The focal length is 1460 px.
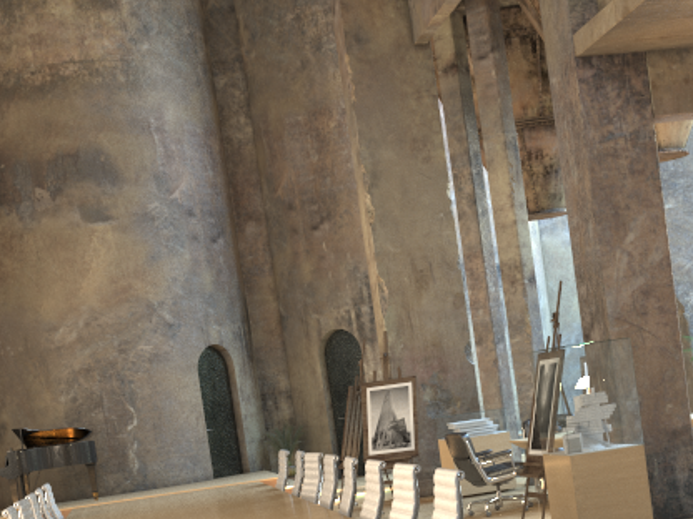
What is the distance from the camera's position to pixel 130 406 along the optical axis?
2450 centimetres

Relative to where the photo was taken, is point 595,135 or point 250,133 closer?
point 595,135

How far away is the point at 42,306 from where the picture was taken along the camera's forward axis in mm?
24651

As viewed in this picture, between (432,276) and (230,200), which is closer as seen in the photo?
(432,276)

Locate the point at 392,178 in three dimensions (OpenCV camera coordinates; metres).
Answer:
(0.59, -1.00, 18.93)

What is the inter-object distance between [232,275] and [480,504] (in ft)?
36.4

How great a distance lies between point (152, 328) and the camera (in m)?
24.8

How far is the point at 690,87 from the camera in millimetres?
12222

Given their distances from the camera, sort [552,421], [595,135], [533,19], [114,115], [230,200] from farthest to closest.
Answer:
[552,421], [230,200], [114,115], [533,19], [595,135]

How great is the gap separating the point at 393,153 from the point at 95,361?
25.8 ft

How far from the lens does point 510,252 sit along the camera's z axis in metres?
18.2

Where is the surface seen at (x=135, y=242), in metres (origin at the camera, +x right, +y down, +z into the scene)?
(-3.45, -0.24, 24.92)

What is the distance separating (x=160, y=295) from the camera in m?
25.0

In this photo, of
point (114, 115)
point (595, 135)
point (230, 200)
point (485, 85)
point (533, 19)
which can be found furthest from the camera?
point (230, 200)

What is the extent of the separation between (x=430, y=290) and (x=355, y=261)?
6.88m

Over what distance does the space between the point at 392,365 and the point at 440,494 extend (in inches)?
498

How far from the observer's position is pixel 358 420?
1906cm

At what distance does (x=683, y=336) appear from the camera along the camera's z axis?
1891cm

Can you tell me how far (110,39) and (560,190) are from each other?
8290mm

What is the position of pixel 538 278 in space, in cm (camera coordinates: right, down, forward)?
(353, 34, 2696)

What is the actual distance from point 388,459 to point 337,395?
9295mm

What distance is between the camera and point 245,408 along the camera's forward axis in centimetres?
2590
